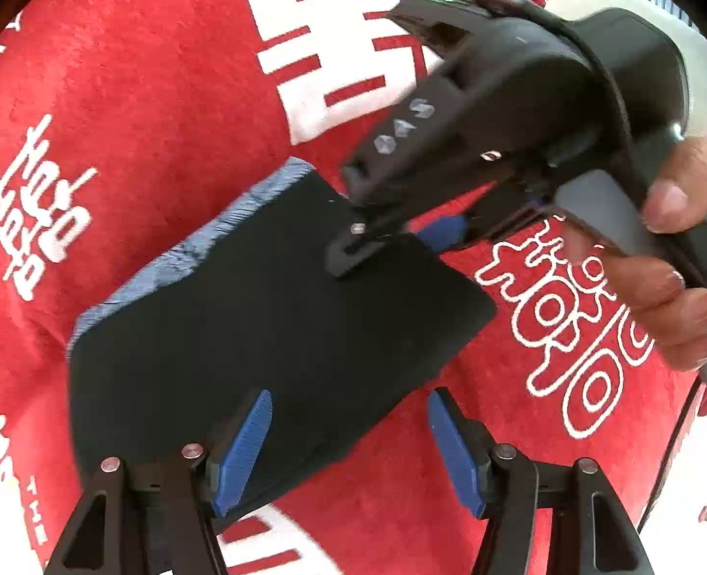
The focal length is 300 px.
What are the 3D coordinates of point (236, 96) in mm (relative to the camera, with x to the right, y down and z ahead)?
(-101, -170, 214)

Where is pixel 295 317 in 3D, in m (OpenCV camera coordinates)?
(-0.033, 0.017, 0.170)

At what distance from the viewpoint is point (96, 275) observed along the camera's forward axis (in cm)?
23.3

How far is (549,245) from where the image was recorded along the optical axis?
0.247m

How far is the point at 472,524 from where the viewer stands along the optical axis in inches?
5.49

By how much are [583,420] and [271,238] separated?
26.7 cm

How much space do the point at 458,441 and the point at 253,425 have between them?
0.068 meters

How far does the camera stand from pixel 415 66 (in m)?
0.276

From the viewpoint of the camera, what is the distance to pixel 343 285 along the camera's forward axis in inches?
6.75

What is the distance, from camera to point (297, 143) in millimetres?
279

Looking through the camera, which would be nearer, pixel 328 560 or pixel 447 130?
pixel 447 130

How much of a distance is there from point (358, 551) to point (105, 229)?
33.7cm

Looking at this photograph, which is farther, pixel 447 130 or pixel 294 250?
pixel 294 250

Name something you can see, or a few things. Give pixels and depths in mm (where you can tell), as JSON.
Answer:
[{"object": "folded black pants", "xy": [269, 342]}, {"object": "red cloth", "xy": [153, 104], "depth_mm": 176}]

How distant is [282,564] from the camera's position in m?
0.128

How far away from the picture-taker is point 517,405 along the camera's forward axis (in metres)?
0.178

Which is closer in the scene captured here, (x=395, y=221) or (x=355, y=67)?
(x=395, y=221)

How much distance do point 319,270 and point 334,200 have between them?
0.182 feet
